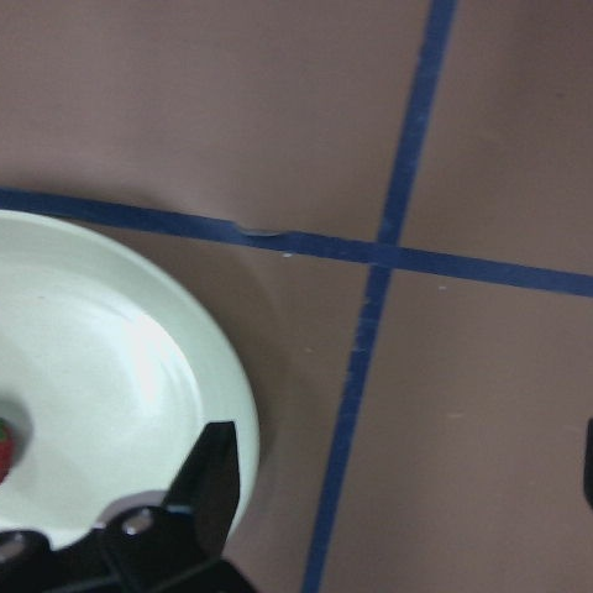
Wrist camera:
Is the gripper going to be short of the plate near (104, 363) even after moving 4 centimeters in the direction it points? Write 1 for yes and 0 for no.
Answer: 1
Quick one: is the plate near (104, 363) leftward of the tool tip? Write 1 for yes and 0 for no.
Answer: 1
